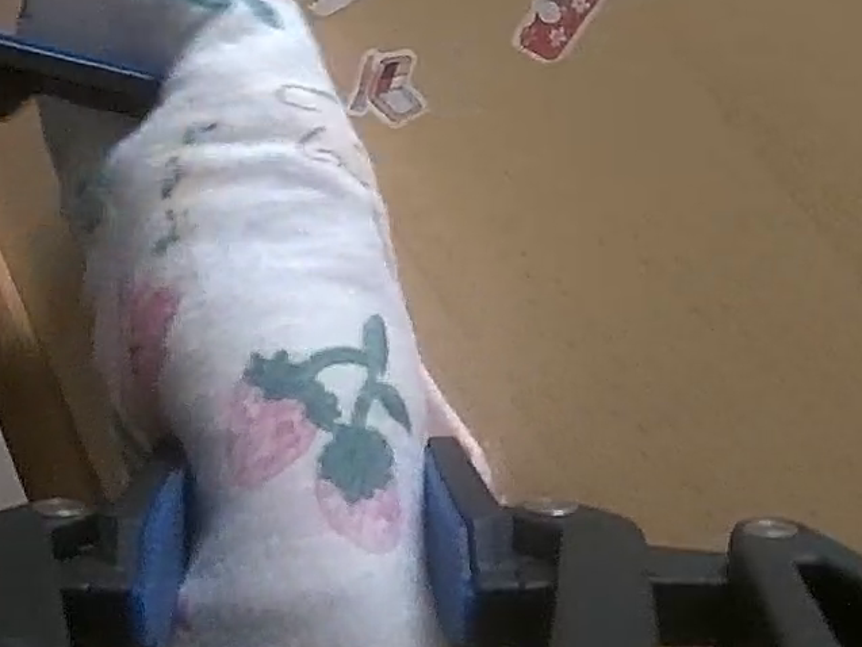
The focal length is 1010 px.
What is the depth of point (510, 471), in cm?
17.3
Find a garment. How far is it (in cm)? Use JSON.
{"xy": [253, 330], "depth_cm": 13.6}
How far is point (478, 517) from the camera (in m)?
0.11
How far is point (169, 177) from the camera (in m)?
0.15
